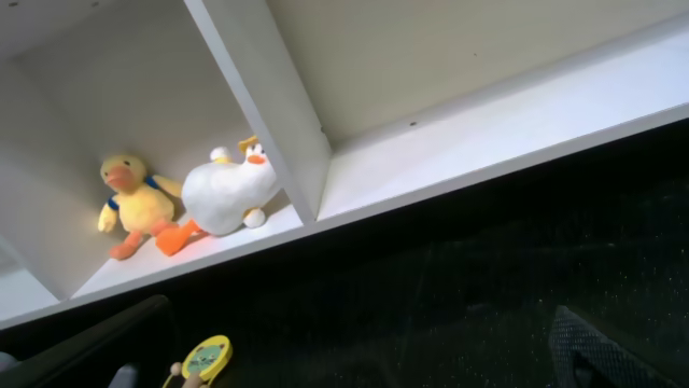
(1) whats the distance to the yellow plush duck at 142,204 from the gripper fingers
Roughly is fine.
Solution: About 43 cm.
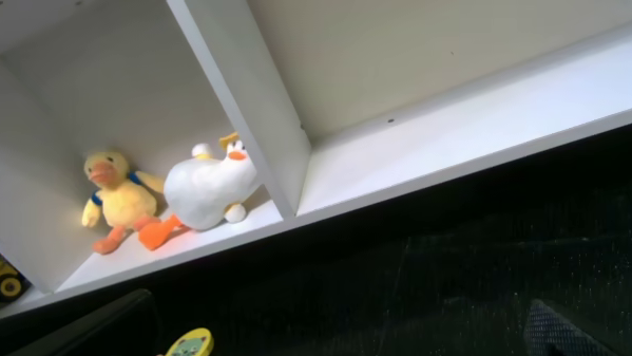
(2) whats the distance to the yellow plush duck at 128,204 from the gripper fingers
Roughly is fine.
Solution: About 43 cm.
